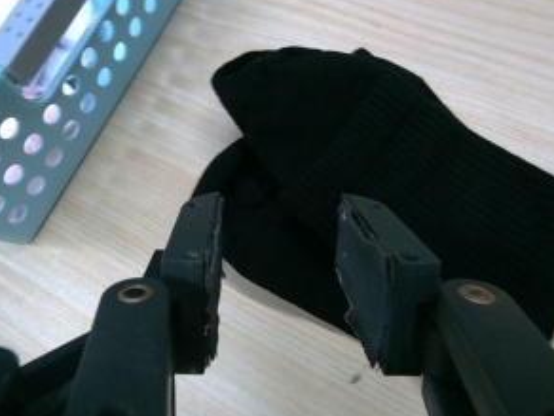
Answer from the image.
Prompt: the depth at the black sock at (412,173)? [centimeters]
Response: 17 cm

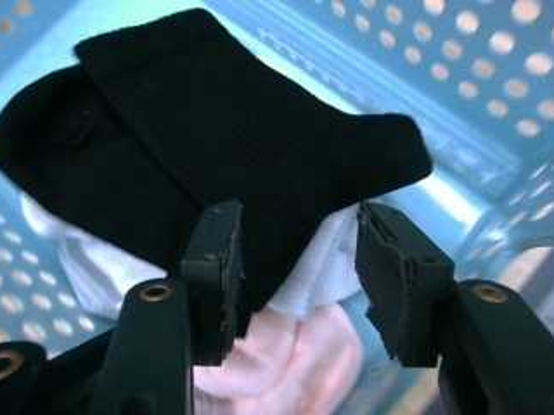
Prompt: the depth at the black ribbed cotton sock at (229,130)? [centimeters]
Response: 16 cm

